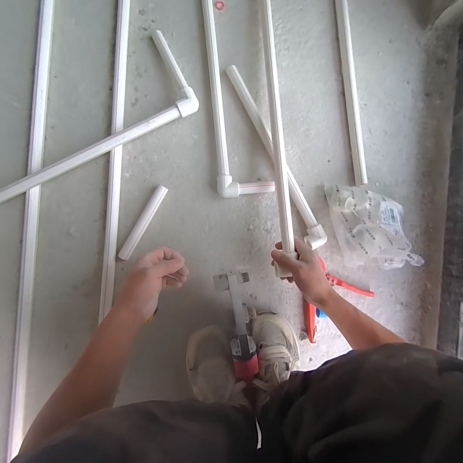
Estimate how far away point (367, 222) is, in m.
0.445
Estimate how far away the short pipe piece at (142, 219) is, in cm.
51.7
